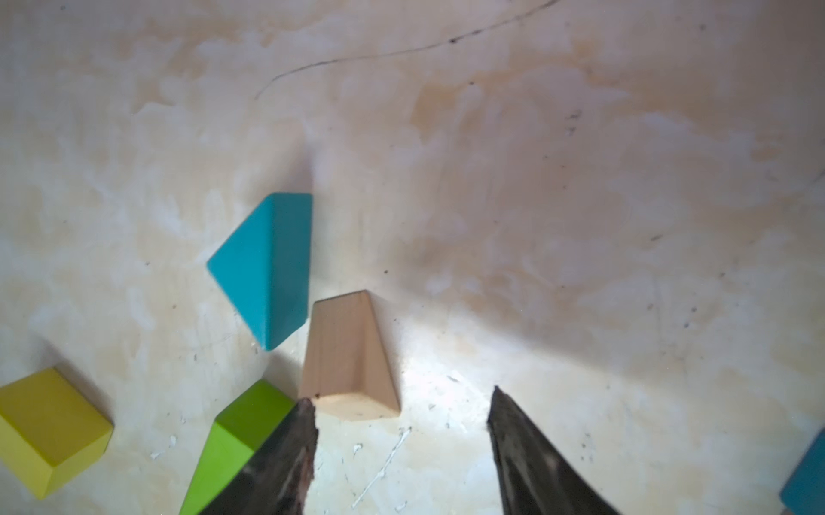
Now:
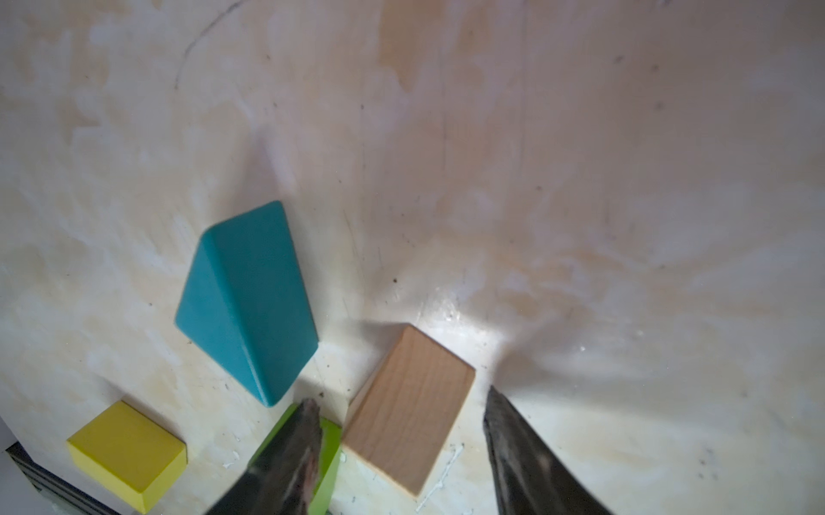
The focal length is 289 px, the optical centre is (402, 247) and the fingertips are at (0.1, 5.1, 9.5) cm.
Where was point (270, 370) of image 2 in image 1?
[276, 321]
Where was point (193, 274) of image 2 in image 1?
[243, 226]
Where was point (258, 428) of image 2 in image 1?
[213, 407]
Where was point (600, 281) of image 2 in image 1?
[525, 291]
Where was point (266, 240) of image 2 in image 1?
[299, 219]
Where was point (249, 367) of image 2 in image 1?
[263, 312]
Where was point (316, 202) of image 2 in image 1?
[340, 202]
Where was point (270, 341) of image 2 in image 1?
[281, 300]
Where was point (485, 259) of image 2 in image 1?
[454, 264]
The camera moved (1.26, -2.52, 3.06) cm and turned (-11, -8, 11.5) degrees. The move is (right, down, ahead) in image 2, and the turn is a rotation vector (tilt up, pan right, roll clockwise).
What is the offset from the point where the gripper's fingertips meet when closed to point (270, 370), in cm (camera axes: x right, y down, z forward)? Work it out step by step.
Same point in image 1: (276, 321)
Lens distortion: small
Without the rotation = (276, 321) rotated by (11, 8, -11.5) degrees = (335, 280)
Disparity in y = 280 - 370 = -90 px
Pixels from centre = 280 - 247 = 33 px
Depth = (focal length * move down - pixels from centre * move ahead) / disparity = (289 * (-2.52) - 33 * 3.06) / (-90) = (-728.28 - 100.98) / (-90) = -829.26 / (-90) = 9.2 cm
Right of the camera: about -4.2 cm
Down from the camera: about 3.7 cm
Offset = (right, down, depth) - fingertips = (-4.2, 3.7, 9.2) - (0.1, 5.1, 9.5) = (-4.3, -1.4, -0.3) cm
Between the fingers? maybe
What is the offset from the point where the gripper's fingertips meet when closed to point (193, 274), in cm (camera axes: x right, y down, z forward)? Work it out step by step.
Same point in image 1: (243, 226)
Lens distortion: small
Without the rotation = (243, 226) rotated by (11, 8, -11.5) degrees = (283, 200)
Disparity in x = 283 - 193 = 90 px
Pixels from centre = 283 - 402 = -119 px
Depth = (focal length * move right - pixels from centre * move ahead) / disparity = (289 * 1.26 - (-119) * 3.06) / 90 = (364.14 - (-364.14)) / 90 = 728.28 / 90 = 8.1 cm
Right of the camera = (x - centre x) * depth / focal length = (193 - 402) * 8.1 / 289 = -5.9 cm
Down from the camera = (y - centre y) * depth / focal length = (274 - 247) * 8.1 / 289 = 0.8 cm
Offset = (right, down, depth) - fingertips = (-5.9, 0.8, 8.1) - (0.1, 5.1, 9.5) = (-6.0, -4.3, -1.4) cm
Between the fingers? no
